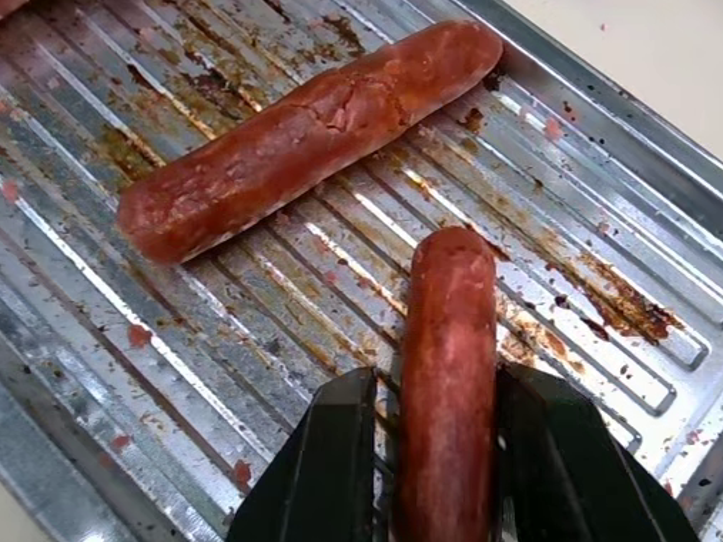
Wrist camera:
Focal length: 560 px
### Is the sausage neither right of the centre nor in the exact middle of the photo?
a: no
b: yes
b

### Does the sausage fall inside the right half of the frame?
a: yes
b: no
b

